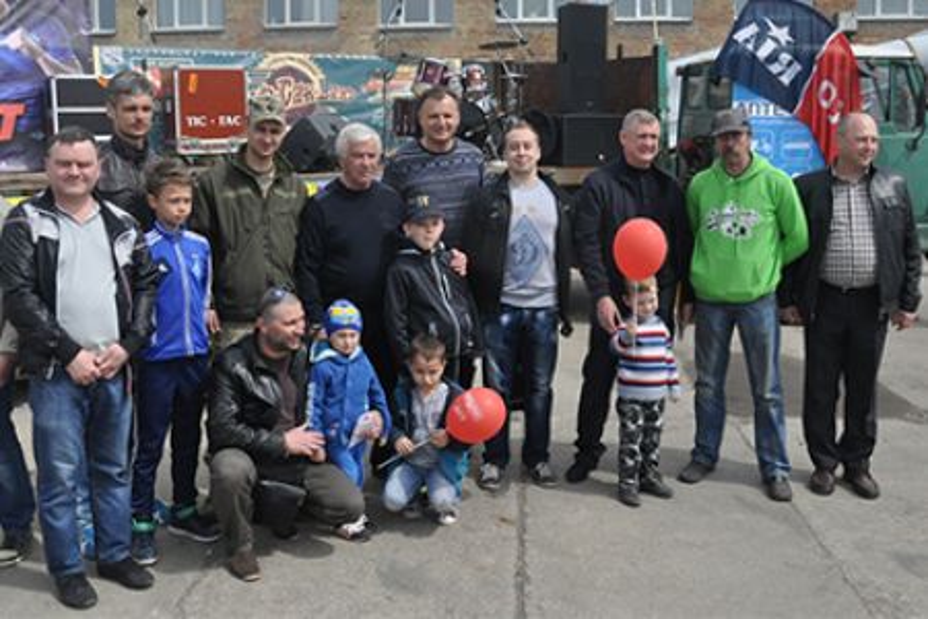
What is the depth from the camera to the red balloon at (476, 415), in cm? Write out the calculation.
Opposite edges: (446, 416), (507, 416)
True span parallel to the image plane ≈ 25.5 cm
Apparent span = 507 − 446 = 61 px
Focal length ≈ 1010 px
Depth = focal length × true span / apparent span = 1010 × 25.5 / 61 = 422.2 cm
